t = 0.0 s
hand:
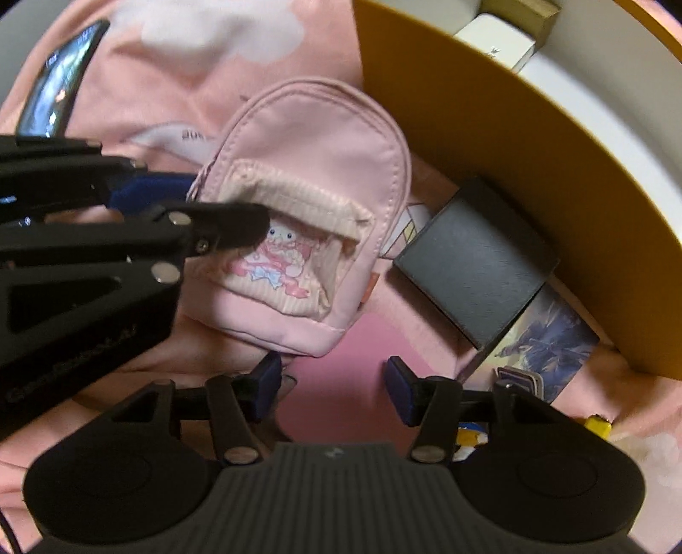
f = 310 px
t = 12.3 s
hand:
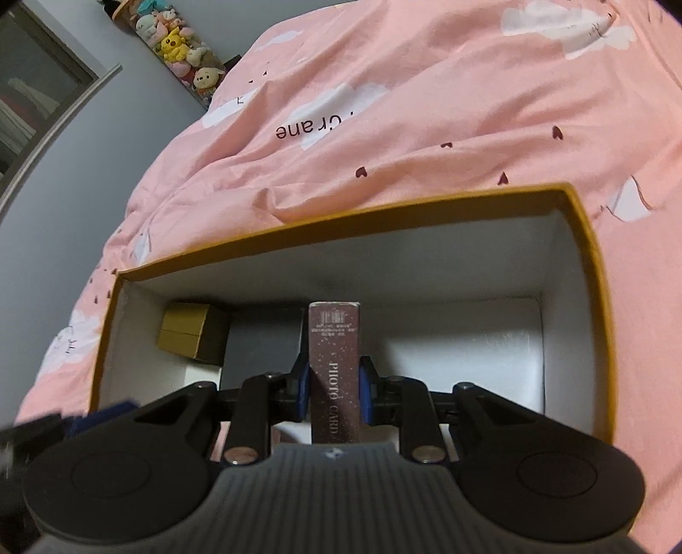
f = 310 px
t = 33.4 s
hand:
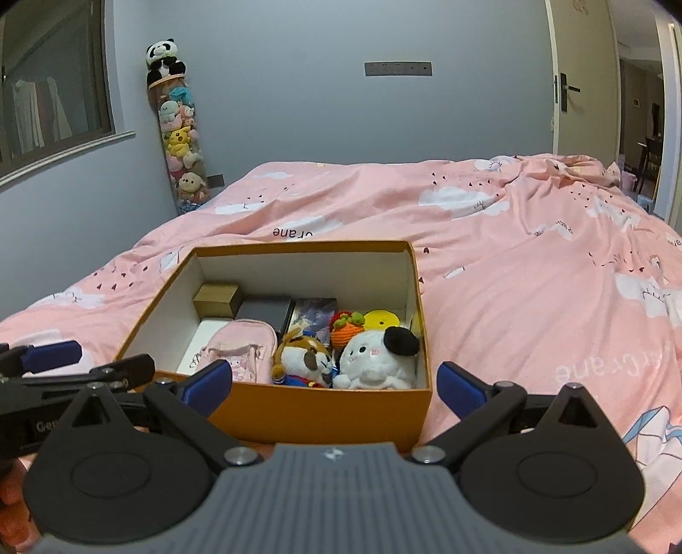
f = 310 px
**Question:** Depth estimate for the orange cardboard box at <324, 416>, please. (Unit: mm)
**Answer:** 247 millimetres

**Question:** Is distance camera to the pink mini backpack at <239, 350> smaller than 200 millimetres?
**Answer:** no

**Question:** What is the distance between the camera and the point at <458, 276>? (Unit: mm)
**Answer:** 411 millimetres

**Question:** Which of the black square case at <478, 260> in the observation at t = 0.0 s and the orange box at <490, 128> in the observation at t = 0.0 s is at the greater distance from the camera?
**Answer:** the black square case

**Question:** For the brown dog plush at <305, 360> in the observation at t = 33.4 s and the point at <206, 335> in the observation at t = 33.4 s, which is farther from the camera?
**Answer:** the point at <206, 335> in the observation at t = 33.4 s

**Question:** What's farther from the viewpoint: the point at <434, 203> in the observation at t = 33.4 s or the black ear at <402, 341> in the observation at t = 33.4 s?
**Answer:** the point at <434, 203> in the observation at t = 33.4 s

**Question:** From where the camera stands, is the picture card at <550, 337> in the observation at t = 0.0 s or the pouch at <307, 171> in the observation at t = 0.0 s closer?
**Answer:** the pouch

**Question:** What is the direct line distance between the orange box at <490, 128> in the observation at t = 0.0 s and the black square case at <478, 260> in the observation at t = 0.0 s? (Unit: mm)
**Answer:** 69 millimetres

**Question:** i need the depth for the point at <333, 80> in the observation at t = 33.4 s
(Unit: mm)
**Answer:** 1681 millimetres

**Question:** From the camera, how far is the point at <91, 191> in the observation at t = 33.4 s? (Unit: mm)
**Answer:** 1253 millimetres

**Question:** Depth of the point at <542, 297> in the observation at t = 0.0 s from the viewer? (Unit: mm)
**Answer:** 158 millimetres

